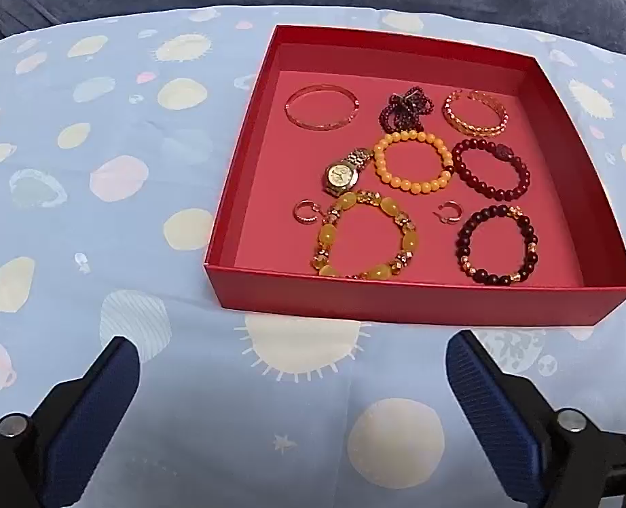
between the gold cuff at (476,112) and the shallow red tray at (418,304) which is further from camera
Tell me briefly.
The farther one is the gold cuff.

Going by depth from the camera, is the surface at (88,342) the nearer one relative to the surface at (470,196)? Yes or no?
Yes.

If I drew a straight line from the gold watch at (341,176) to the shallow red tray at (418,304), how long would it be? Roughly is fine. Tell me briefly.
Just about 4 inches.

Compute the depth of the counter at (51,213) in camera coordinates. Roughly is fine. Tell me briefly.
Somewhere near 11 inches.

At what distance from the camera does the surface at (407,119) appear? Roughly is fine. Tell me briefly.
The depth is 13 inches.

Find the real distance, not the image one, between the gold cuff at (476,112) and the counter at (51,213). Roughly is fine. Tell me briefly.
Somewhere around 14 inches.

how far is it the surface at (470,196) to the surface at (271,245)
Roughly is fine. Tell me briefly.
Around 6 inches, point to point.

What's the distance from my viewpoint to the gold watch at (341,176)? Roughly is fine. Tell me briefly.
I'd estimate 11 inches.

